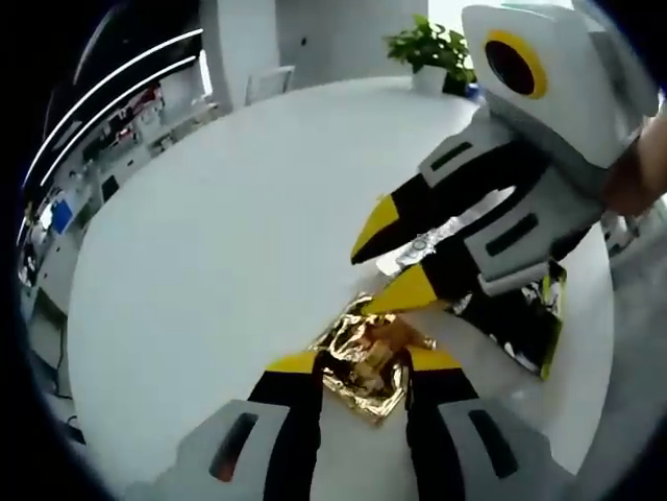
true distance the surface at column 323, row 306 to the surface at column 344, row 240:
61 mm
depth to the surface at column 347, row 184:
237 mm
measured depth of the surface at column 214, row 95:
1653 mm
